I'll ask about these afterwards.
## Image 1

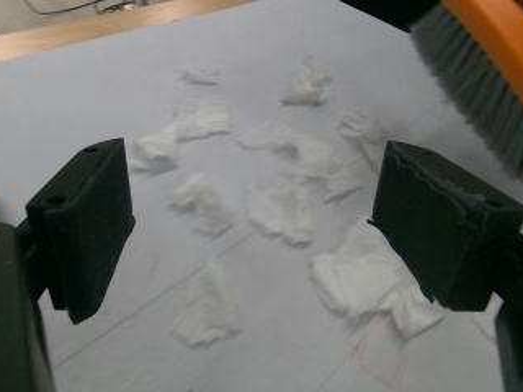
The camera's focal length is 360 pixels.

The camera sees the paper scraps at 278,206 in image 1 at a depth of 25.9 cm.
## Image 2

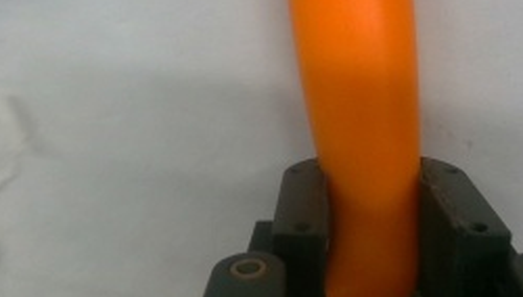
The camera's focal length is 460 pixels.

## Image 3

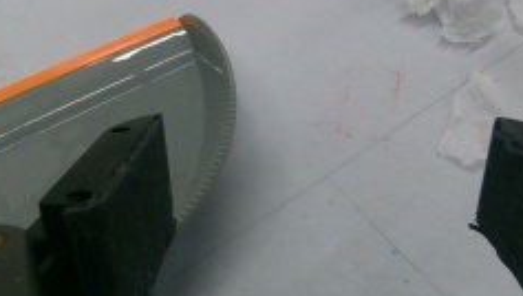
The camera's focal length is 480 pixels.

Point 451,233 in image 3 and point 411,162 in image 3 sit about 3.5 cm from each other.
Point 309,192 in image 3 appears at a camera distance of 19.2 cm.
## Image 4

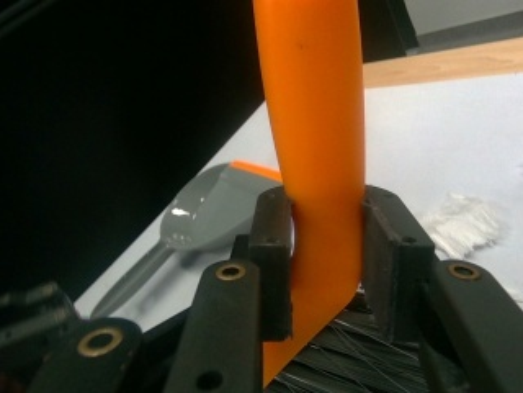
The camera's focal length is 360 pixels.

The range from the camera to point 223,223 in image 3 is 18.9 cm.
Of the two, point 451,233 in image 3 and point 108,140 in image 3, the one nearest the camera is point 108,140 in image 3.
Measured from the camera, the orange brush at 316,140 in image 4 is 8.6 cm away.
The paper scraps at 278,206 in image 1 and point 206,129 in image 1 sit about 9.8 cm from each other.
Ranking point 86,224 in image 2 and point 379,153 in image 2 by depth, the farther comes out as point 86,224 in image 2.
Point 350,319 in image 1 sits 21.3 cm from the camera.
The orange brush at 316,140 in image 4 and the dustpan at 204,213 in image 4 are 40.3 cm apart.
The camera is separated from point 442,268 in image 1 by 8.6 cm.
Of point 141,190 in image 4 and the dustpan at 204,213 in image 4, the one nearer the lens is the dustpan at 204,213 in image 4.
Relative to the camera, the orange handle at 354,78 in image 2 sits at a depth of 7.9 cm.
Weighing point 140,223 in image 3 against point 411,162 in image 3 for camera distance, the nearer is point 140,223 in image 3.
